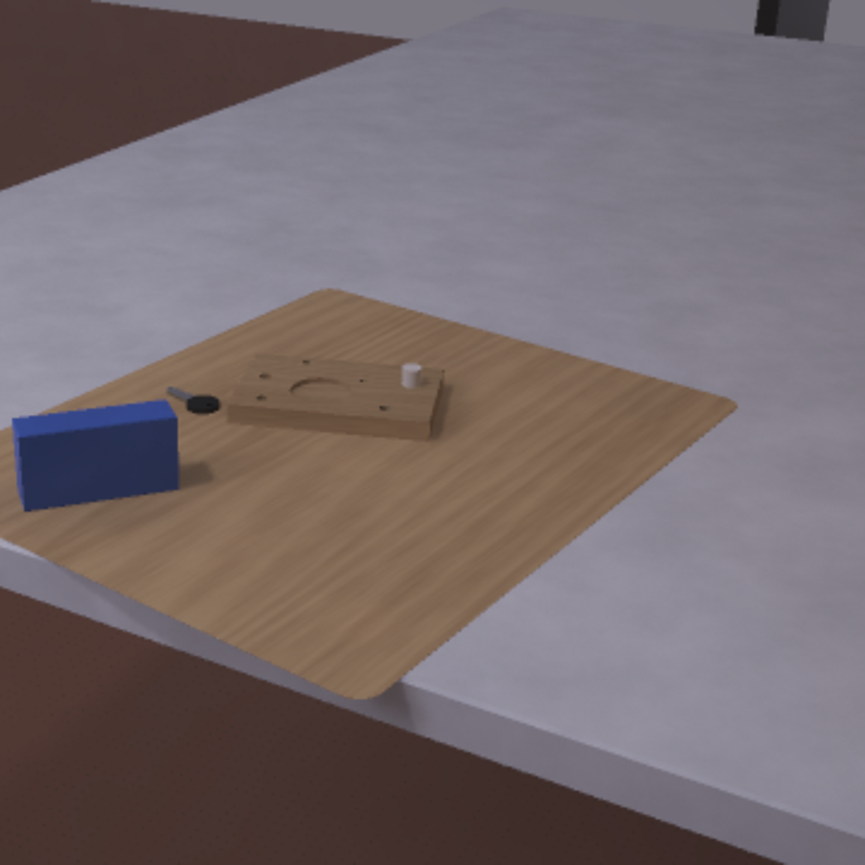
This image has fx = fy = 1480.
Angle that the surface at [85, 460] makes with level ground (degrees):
90 degrees
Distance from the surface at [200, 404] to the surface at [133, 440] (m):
0.123m
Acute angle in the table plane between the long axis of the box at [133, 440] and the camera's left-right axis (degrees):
23 degrees
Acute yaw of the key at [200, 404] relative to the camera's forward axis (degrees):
60 degrees
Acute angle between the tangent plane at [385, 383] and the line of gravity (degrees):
90 degrees
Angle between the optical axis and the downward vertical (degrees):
64 degrees
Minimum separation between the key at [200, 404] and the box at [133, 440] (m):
0.079m
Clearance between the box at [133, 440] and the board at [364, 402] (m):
0.072m
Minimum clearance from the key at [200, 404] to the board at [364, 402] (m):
0.009m
